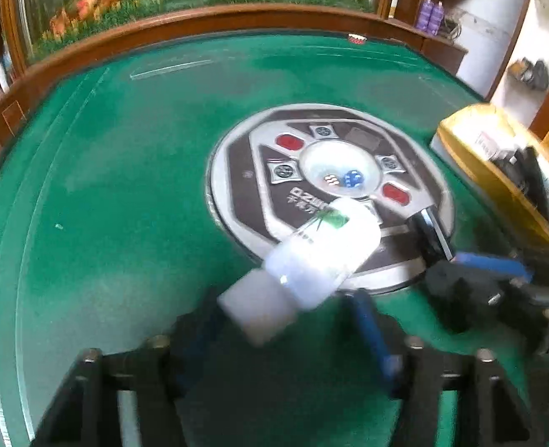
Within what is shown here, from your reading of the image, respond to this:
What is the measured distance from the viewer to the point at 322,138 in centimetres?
21.2

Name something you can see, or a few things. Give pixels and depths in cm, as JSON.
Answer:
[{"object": "white plastic bottle", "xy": [311, 258], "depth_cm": 10.8}, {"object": "wooden rail", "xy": [207, 19], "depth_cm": 81.6}, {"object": "green felt game table", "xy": [123, 174], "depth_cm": 18.1}]

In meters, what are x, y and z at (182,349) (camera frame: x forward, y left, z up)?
(0.072, 0.030, -0.040)

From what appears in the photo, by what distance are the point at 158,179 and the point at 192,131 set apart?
6.3 cm

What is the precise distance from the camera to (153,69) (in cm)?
31.1

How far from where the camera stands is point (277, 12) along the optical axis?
0.870 meters

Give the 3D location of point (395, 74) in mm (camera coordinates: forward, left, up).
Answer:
(346, -201, 252)

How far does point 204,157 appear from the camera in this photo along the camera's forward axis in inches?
7.60

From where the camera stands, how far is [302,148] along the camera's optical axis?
20.2cm

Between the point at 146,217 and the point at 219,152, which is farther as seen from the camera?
the point at 219,152

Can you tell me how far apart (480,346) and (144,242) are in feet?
0.749

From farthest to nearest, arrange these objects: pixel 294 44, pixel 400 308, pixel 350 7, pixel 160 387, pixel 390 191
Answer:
pixel 350 7
pixel 294 44
pixel 390 191
pixel 400 308
pixel 160 387

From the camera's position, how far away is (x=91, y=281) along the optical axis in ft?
0.423

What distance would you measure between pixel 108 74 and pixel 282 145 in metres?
0.372

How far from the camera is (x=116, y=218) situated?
0.157m

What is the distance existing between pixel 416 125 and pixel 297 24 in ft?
3.536

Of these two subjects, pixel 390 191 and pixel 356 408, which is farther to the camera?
pixel 390 191

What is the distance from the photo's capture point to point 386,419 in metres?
0.094
